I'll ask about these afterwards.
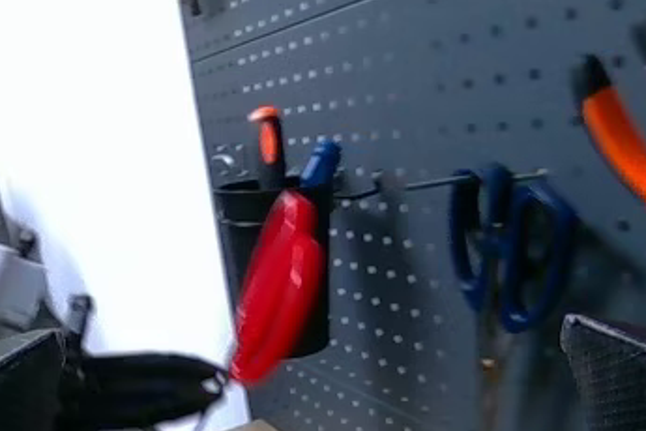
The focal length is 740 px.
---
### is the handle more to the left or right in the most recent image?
right

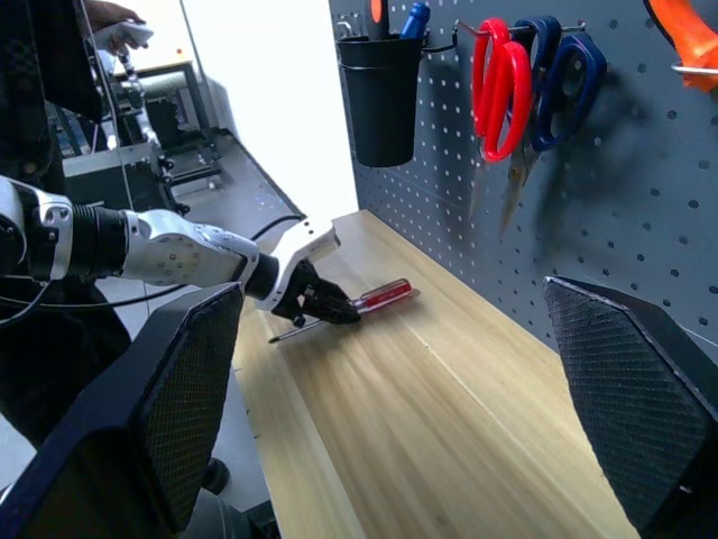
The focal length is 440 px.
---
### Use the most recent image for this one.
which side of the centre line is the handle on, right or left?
right

